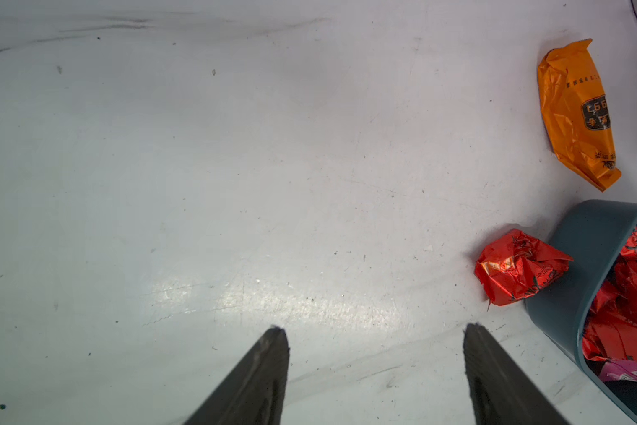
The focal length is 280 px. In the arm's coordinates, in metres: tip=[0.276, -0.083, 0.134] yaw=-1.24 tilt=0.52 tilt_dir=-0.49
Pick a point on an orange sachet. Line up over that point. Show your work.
Orange sachet: at (570, 86)
Spot straight below the gripper: (296, 230)
Gap right in the picture ≈ 0.234 m
Gap up in the picture ≈ 0.104 m
Picture right, in the arm's axes = (cos(yaw), sin(yaw)) = (cos(-1.24), sin(-1.24)) = (0.325, -0.946)
Picture up, in the arm's axes = (-sin(yaw), cos(yaw)) = (0.946, 0.325)
Move = gap right × picture right + gap up × picture up = 0.234 × (0.325, -0.946) + 0.104 × (0.946, 0.325) = (0.174, -0.188) m
Goal = tip + move = (0.276, -0.083) + (0.174, -0.188) = (0.450, -0.271) m
Distance to move = √(0.174² + (-0.188)²) = 0.256 m
Lined up to begin with (within 0.02 m)? 0.256 ≥ 0.02, so no
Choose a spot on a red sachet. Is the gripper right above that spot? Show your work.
Red sachet: at (520, 264)
Spot straight below the gripper: (296, 230)
Gap right in the picture ≈ 0.192 m
Gap up in the picture ≈ -0.045 m
Picture right, in the arm's axes = (cos(yaw), sin(yaw)) = (cos(-1.24), sin(-1.24)) = (0.325, -0.946)
Picture up, in the arm's axes = (-sin(yaw), cos(yaw)) = (0.946, 0.325)
Move = gap right × picture right + gap up × picture up = 0.192 × (0.325, -0.946) + (-0.045) × (0.946, 0.325) = (0.020, -0.196) m
Goal = tip + move = (0.276, -0.083) + (0.020, -0.196) = (0.296, -0.279) m
Distance to move = √(0.020² + (-0.196)²) = 0.197 m
Lined up (within 0.02 m)? 0.197 ≥ 0.02, so no
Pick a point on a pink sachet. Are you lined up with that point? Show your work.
Pink sachet: at (618, 369)
Spot straight below the gripper: (296, 230)
Gap right in the picture ≈ 0.334 m
Gap up in the picture ≈ -0.175 m
Picture right, in the arm's axes = (cos(yaw), sin(yaw)) = (cos(-1.24), sin(-1.24)) = (0.325, -0.946)
Picture up, in the arm's axes = (-sin(yaw), cos(yaw)) = (0.946, 0.325)
Move = gap right × picture right + gap up × picture up = 0.334 × (0.325, -0.946) + (-0.175) × (0.946, 0.325) = (-0.057, -0.373) m
Goal = tip + move = (0.276, -0.083) + (-0.057, -0.373) = (0.219, -0.456) m
Distance to move = √((-0.057)² + (-0.373)²) = 0.377 m
Lined up (within 0.02 m)? 0.377 ≥ 0.02, so no
